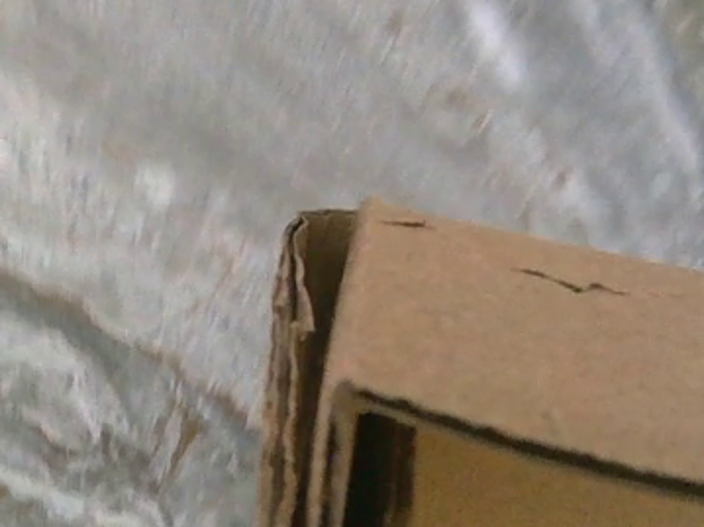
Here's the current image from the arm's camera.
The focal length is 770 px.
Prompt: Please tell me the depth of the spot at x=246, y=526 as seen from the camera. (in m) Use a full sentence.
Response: In this image, the depth of the spot at x=246, y=526 is roughly 0.201 metres.

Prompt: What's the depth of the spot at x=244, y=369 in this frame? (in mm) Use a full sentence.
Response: The range from the camera to the spot at x=244, y=369 is 202 millimetres.

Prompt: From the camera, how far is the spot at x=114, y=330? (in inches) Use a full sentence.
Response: The spot at x=114, y=330 sits 7.3 inches from the camera.

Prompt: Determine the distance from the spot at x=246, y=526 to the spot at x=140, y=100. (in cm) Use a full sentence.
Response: Between the spot at x=246, y=526 and the spot at x=140, y=100, the distance is 11.5 centimetres.

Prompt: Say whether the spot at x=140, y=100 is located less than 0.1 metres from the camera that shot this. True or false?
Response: False.

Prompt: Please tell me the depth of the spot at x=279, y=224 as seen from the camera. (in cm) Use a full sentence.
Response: The spot at x=279, y=224 lies at roughly 20.8 centimetres from the camera.

